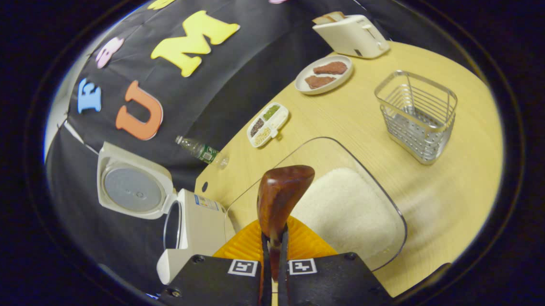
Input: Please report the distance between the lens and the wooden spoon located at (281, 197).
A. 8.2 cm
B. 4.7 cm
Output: A
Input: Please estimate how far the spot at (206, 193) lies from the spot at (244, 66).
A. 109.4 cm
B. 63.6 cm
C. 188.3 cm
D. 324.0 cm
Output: B
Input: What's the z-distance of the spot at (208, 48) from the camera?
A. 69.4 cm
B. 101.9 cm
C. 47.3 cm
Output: C
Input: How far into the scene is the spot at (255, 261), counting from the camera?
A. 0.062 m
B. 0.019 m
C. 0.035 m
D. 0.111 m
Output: A
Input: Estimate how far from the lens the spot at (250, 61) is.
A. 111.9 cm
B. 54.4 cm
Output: B
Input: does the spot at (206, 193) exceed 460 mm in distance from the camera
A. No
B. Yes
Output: B
